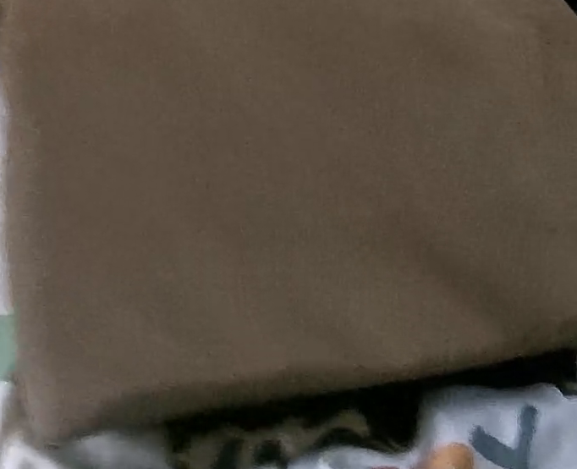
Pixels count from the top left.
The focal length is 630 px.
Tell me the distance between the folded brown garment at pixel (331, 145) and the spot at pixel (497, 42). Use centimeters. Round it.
Just about 10 centimeters.
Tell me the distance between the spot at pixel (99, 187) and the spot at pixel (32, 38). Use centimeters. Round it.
Just about 9 centimeters.
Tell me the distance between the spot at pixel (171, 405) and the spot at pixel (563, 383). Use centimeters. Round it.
Just about 16 centimeters.
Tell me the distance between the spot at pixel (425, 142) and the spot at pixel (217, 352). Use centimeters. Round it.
Just about 11 centimeters.
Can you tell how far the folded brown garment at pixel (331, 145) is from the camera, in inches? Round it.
Somewhere near 9 inches.
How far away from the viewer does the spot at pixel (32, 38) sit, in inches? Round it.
10 inches from the camera.
